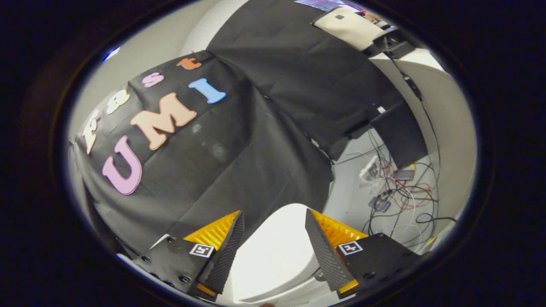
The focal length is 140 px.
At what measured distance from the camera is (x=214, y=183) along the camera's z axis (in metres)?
0.679

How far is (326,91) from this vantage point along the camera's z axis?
826 millimetres

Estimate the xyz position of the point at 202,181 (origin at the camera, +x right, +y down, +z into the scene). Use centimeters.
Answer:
(-38.0, 13.3, 65.0)

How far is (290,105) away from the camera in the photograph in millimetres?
980

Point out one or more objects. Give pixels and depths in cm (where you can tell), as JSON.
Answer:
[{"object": "pale floor", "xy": [349, 192], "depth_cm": 76.3}, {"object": "lid", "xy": [277, 251]}]

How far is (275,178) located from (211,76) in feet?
3.321

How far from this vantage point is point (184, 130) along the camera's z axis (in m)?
0.652

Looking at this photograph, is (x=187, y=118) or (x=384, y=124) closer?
(x=384, y=124)

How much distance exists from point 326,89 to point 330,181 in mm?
816

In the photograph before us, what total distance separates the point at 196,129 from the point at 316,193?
36.09 inches

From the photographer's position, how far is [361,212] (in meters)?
0.561

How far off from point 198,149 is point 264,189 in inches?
17.78

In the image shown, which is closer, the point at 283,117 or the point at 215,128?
the point at 215,128

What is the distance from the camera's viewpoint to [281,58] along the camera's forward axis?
0.748 metres

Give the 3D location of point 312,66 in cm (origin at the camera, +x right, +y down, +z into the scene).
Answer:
(24.7, -72.5, 73.0)

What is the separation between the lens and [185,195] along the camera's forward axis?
0.582 m

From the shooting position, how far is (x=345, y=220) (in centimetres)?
62.2

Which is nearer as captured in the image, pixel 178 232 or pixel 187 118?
pixel 178 232
